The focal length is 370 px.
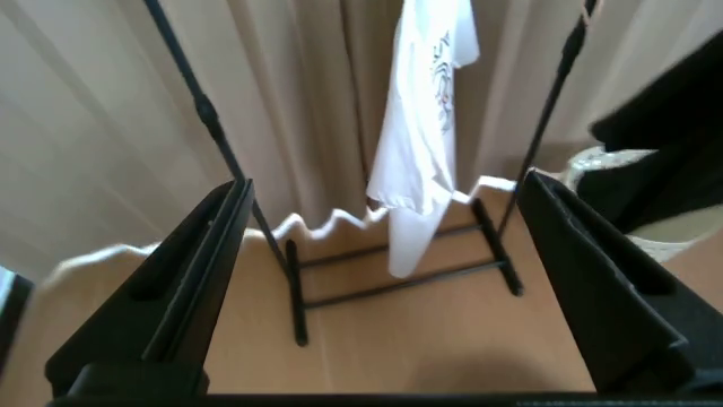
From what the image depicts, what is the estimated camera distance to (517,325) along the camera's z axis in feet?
3.98

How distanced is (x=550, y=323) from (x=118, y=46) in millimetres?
1418

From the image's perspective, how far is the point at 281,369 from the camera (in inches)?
47.35

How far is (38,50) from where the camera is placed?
0.75m

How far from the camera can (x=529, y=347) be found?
116.9cm

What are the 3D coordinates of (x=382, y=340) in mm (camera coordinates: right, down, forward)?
(76, 454, 1225)

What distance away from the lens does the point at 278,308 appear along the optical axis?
1.32m

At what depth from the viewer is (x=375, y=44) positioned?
915 mm

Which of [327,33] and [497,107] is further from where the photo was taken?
[497,107]

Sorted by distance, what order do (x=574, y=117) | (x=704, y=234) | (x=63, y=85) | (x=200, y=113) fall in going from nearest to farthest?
(x=200, y=113) < (x=63, y=85) < (x=704, y=234) < (x=574, y=117)

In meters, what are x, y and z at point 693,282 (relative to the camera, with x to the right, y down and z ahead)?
(1.147, 0.267, 1.258)

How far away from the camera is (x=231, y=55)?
32.64 inches

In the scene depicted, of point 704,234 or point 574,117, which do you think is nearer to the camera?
point 704,234

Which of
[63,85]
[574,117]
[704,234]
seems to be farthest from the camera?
[574,117]

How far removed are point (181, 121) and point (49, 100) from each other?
278 mm

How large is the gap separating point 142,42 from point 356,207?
0.88 metres

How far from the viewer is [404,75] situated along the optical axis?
51.4 cm

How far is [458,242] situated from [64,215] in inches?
52.84

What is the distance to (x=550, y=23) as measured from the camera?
97.5 centimetres

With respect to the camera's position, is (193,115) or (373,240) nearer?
(193,115)

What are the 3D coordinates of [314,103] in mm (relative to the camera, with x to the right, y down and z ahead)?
(-125, -281, 1027)

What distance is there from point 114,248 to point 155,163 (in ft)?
1.72

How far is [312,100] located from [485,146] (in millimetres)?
636
